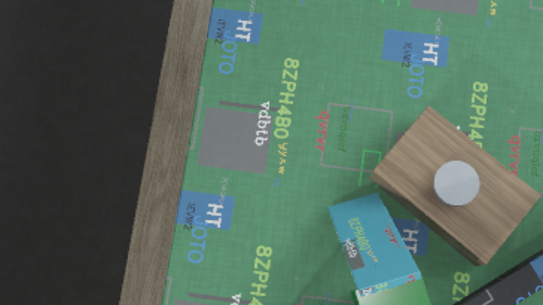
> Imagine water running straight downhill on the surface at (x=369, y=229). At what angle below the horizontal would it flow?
51°.
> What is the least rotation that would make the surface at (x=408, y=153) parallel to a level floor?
0°.
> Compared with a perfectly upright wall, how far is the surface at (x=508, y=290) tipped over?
90°.
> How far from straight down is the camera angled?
13°.
